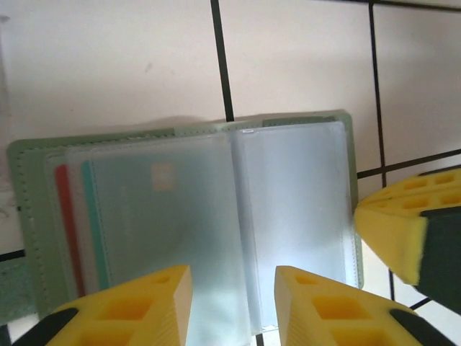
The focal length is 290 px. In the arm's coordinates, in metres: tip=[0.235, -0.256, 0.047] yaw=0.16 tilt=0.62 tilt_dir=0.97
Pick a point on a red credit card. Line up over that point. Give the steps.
Red credit card: pixel (69, 222)
Going straight down, the gripper lands at: (198, 251)
Gap right in the image ≈ -0.050 m
Gap up in the image ≈ 0.016 m
Image right, in the arm's axes = (cos(yaw), sin(yaw)) = (cos(0.16), sin(0.16)) = (0.987, 0.159)
Image up, in the arm's axes = (-sin(yaw), cos(yaw)) = (-0.159, 0.987)
Move = gap right * image right + gap up * image up = -0.050 * (0.987, 0.159) + 0.016 * (-0.159, 0.987) = (-0.052, 0.008) m
New position = tip + move = (0.235, -0.256) + (-0.052, 0.008) = (0.183, -0.248) m
Length of the move = sqrt((-0.052)^2 + 0.008^2) = 0.053 m
Lined up to begin with (within 0.02 m)? 0.053 >= 0.02, so no
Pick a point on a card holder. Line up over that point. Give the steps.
Card holder: pixel (215, 217)
Going straight down, the gripper lands at: (198, 251)
Gap right in the image ≈ 0.007 m
Gap up in the image ≈ 0.014 m
Image right, in the arm's axes = (cos(yaw), sin(yaw)) = (cos(0.16), sin(0.16)) = (0.987, 0.159)
Image up, in the arm's axes = (-sin(yaw), cos(yaw)) = (-0.159, 0.987)
Move = gap right * image right + gap up * image up = 0.007 * (0.987, 0.159) + 0.014 * (-0.159, 0.987) = (0.005, 0.015) m
New position = tip + move = (0.235, -0.256) + (0.005, 0.015) = (0.240, -0.241) m
Length of the move = sqrt(0.005^2 + 0.015^2) = 0.016 m
Lined up to begin with (within 0.02 m)? 0.016 < 0.02, so yes
